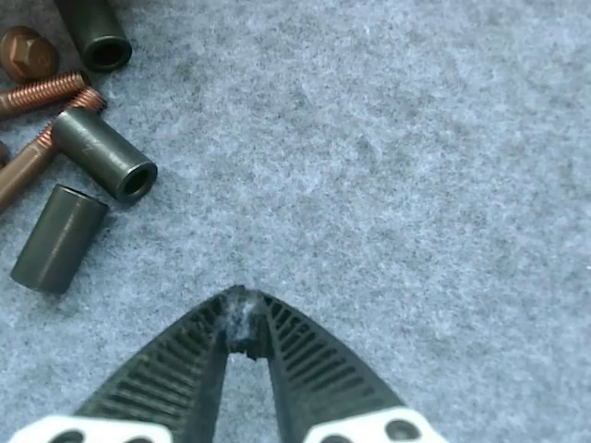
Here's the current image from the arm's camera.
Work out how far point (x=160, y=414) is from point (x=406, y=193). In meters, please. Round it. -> 0.12 meters
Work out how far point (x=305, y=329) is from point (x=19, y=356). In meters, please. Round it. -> 0.12 meters
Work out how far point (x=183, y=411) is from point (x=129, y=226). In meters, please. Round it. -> 0.10 meters
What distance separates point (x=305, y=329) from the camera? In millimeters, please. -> 110 millimeters
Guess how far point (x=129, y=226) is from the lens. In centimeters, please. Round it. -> 16 centimeters
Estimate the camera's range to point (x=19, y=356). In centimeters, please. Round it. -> 16 centimeters
